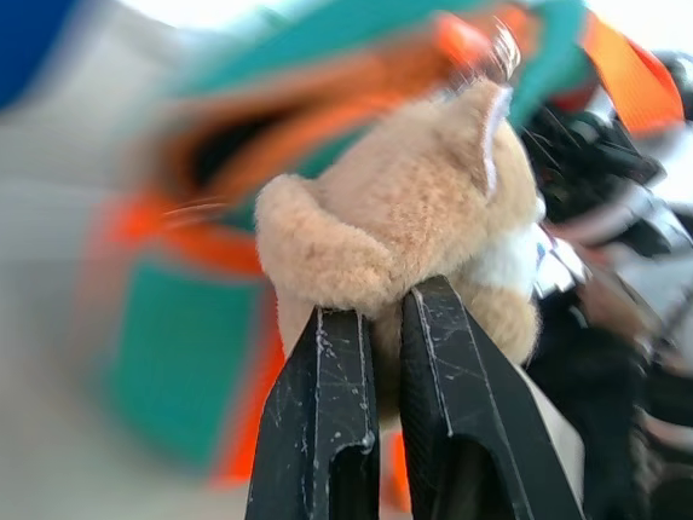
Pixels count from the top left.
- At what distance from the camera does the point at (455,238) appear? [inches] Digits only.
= 3.4
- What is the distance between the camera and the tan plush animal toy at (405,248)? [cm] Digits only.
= 8.0
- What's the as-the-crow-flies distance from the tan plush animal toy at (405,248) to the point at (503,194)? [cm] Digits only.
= 2.4
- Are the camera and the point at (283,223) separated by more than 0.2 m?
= no
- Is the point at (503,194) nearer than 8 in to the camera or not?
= yes
